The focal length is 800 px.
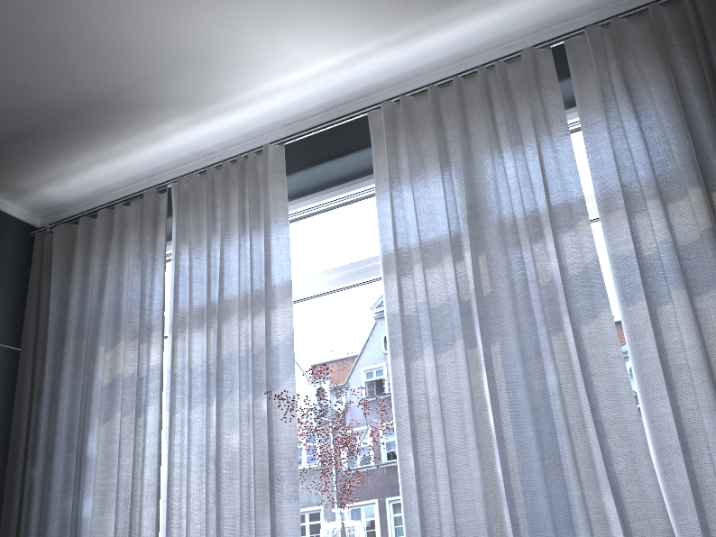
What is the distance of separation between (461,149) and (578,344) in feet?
3.25

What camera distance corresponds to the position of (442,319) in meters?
3.01

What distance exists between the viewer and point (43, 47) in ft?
11.0

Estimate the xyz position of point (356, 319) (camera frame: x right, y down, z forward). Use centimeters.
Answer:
(-1, 24, 370)

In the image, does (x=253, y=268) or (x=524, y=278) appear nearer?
(x=524, y=278)

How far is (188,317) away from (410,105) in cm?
139

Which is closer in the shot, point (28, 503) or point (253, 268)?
point (253, 268)

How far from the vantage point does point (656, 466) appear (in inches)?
99.6

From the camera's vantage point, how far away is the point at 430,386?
299 cm

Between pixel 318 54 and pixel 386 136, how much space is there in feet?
1.62

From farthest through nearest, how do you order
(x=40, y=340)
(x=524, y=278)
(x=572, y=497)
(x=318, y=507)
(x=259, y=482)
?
(x=40, y=340)
(x=318, y=507)
(x=259, y=482)
(x=524, y=278)
(x=572, y=497)

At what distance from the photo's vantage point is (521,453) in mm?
2708

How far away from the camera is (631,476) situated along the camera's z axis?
8.18ft

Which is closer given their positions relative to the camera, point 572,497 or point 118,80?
point 572,497

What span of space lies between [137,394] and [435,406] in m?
1.45

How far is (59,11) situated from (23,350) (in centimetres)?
178

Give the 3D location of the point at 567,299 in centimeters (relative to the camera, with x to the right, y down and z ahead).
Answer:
(73, 11, 279)

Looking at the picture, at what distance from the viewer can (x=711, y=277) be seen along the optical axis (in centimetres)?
262

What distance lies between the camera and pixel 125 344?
12.5ft

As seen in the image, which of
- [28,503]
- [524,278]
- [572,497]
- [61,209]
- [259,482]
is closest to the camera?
[572,497]

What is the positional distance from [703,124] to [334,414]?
75.9 inches

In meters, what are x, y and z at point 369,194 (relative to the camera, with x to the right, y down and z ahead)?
(0.06, -0.36, 3.91)

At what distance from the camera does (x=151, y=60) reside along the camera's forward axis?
3491mm
